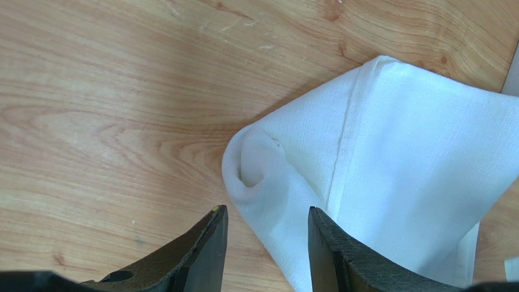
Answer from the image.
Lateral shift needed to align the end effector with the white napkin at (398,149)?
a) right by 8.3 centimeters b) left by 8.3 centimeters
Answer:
a
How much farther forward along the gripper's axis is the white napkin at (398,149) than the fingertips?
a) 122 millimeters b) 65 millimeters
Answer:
b
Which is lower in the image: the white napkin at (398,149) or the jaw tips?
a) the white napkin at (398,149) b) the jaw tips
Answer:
b
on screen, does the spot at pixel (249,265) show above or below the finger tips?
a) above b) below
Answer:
b
